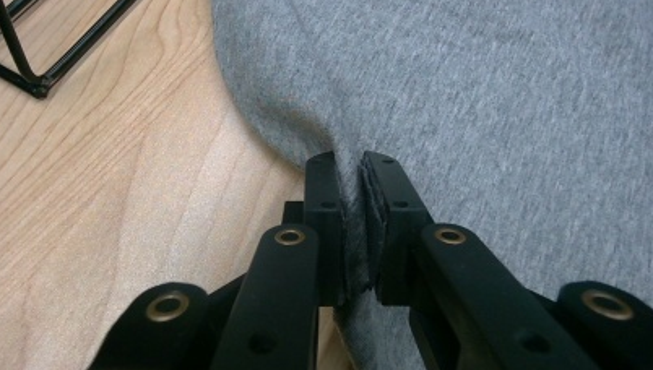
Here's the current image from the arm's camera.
does the grey cloth at [507, 99] exceed 5.9 centimetres in distance from the camera
Reply YES or NO.
YES
Compute the depth of point [286, 65] in camera coordinates.
roughly 10.6 centimetres
Guess how far point [142, 91] is from the lens.
roughly 12.5 centimetres
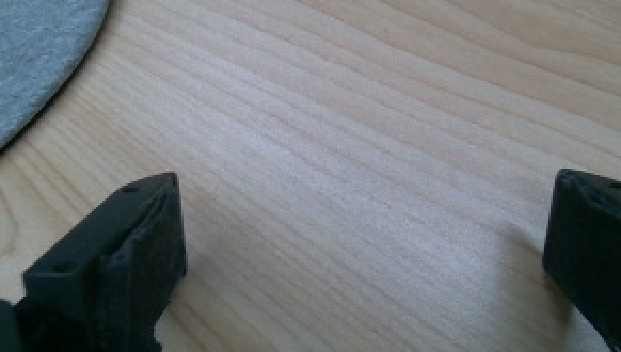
does point [387, 284] exceed 20 centimetres in distance from the camera
Reply YES or NO.
NO
Compute the depth of point [280, 90] in camera coordinates.
roughly 12.4 centimetres
Guess how far point [436, 295] is from the lens.
roughly 9.8 centimetres
